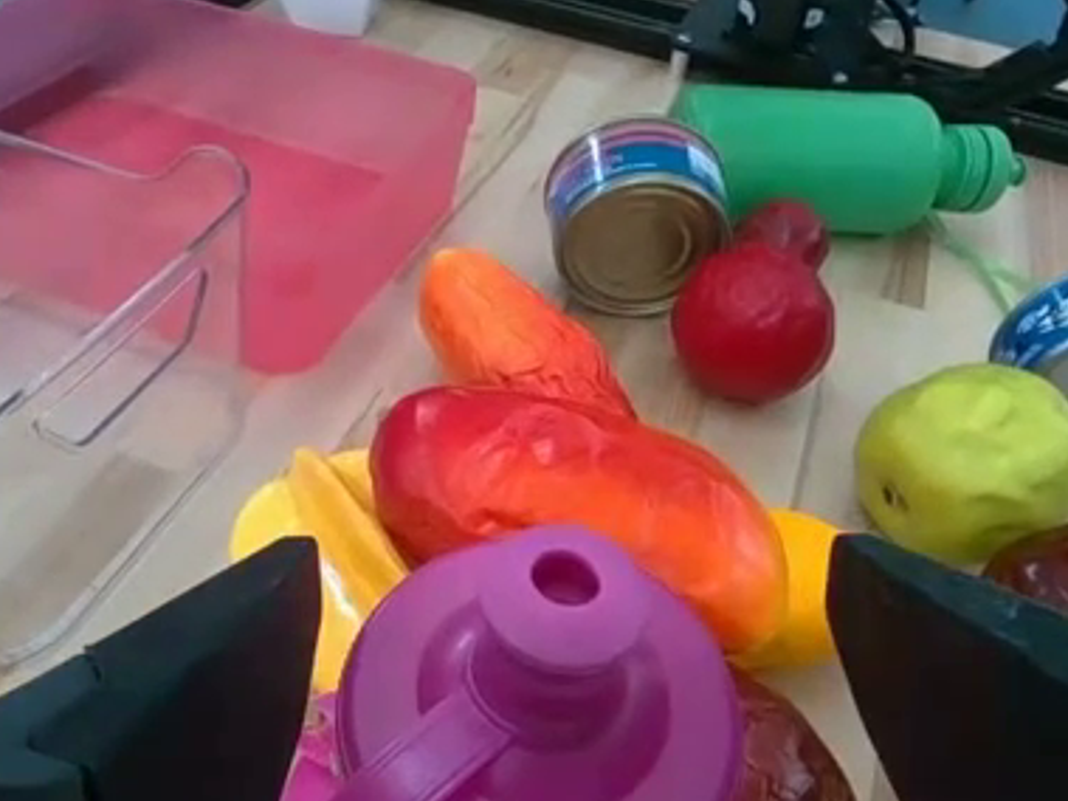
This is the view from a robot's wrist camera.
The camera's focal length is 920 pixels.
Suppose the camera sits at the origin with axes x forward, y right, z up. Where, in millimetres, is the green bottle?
(459, 179, 132)
